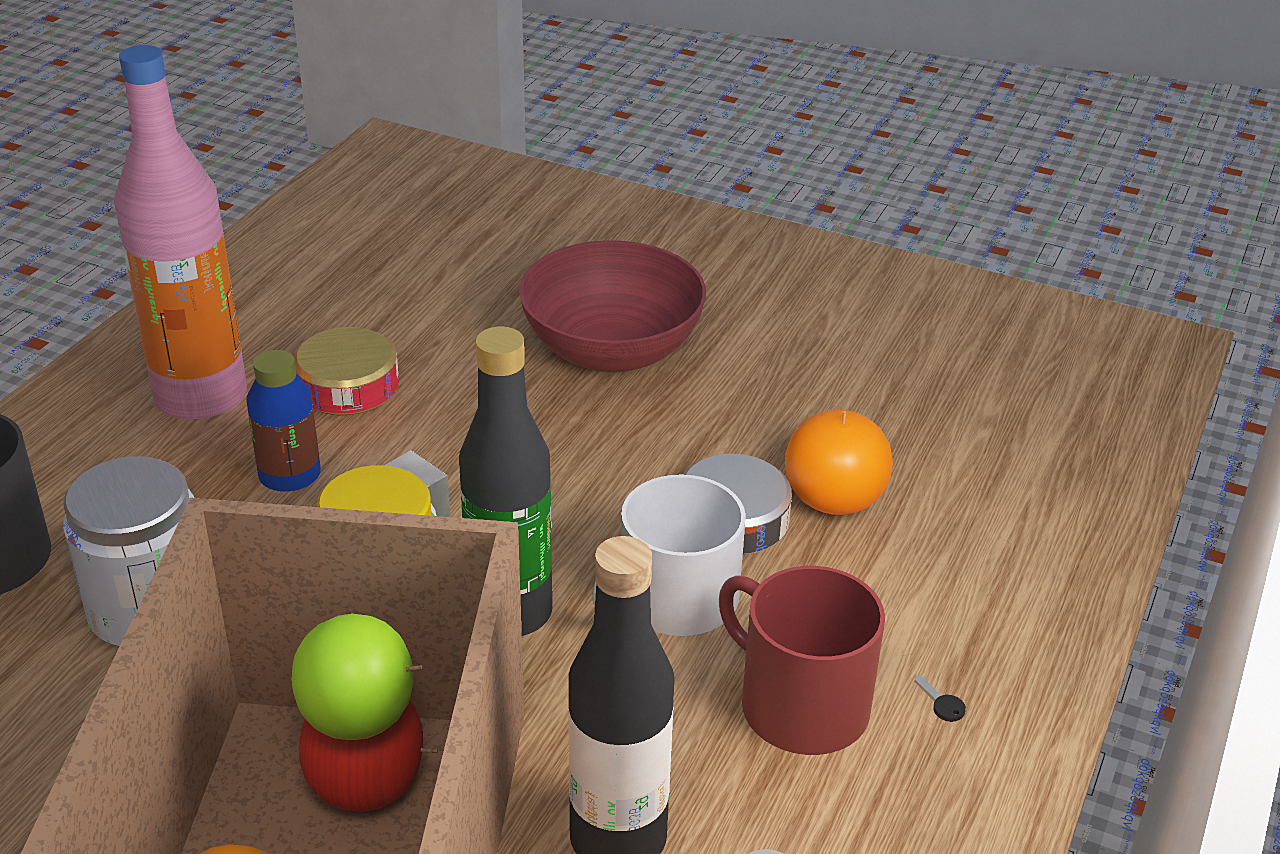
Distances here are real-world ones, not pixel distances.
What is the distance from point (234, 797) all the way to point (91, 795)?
192 mm

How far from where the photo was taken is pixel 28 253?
9.450 feet

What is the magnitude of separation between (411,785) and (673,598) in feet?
0.720

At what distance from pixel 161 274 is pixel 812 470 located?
0.514m

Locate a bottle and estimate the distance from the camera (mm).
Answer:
[620,713], 905 mm

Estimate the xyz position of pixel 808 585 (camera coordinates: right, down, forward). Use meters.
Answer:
(0.111, 0.105, 1.088)

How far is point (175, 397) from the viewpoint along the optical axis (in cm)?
132.2

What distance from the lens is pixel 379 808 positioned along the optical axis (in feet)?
3.291

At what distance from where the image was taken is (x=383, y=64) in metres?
3.028

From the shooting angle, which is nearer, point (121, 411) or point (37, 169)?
point (121, 411)

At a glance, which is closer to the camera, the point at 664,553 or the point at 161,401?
the point at 664,553

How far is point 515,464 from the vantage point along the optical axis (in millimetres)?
1058

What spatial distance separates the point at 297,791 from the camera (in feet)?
3.382

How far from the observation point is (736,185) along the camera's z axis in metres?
3.123

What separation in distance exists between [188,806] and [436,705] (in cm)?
16.7

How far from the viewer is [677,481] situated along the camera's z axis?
117.1 cm

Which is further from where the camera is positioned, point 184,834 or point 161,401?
point 161,401

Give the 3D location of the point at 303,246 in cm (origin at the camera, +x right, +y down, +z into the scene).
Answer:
(-31.6, -17.0, 154.7)
